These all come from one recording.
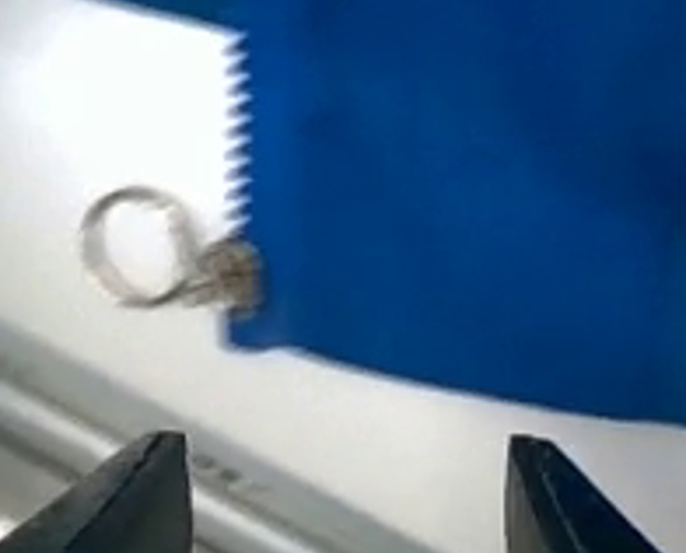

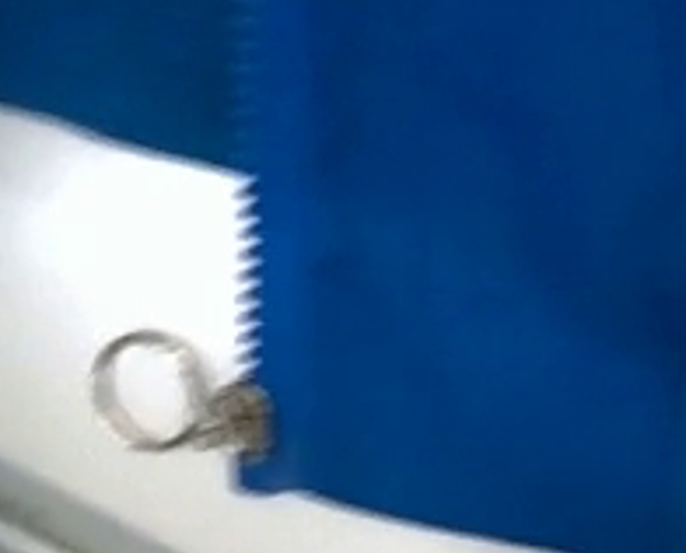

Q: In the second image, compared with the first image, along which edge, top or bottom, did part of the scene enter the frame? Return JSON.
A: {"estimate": "top"}
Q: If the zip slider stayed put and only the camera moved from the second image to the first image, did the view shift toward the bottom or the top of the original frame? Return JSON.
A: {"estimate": "the bottom"}
